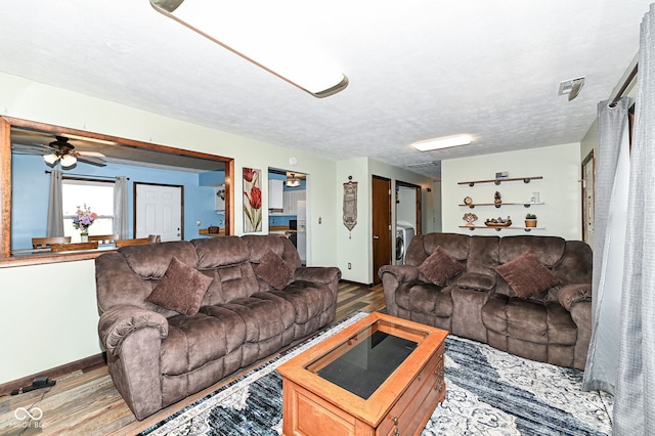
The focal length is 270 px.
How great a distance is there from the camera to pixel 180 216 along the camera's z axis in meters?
6.49

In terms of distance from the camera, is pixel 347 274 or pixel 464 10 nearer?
pixel 464 10

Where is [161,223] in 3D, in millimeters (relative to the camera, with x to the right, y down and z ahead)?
(-3705, 125, 6109)

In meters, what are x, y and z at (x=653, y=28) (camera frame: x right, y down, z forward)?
(1.47, -0.86, 1.24)

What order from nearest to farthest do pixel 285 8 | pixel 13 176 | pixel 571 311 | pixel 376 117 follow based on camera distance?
1. pixel 285 8
2. pixel 571 311
3. pixel 376 117
4. pixel 13 176

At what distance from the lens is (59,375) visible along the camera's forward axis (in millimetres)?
2355

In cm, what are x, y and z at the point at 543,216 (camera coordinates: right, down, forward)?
(361, -3, 458)

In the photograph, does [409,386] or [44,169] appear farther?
[44,169]

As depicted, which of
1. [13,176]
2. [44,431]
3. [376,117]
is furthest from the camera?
[13,176]

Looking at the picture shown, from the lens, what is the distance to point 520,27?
1611 millimetres

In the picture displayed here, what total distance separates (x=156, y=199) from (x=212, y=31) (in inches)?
218

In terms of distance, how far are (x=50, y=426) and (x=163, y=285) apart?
41.1 inches

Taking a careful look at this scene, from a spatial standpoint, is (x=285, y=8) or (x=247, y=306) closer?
(x=285, y=8)

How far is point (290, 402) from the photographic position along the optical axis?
156 centimetres

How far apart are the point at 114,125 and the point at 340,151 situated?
3.11 metres

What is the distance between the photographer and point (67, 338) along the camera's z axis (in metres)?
2.43

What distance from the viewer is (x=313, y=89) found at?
229 cm

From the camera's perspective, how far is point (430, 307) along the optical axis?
304 cm

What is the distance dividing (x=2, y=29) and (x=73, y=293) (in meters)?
2.03

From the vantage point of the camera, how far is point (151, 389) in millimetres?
1815

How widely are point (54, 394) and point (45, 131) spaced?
2.14 m

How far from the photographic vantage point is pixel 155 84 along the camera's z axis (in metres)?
2.32

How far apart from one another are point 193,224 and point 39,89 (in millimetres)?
4644
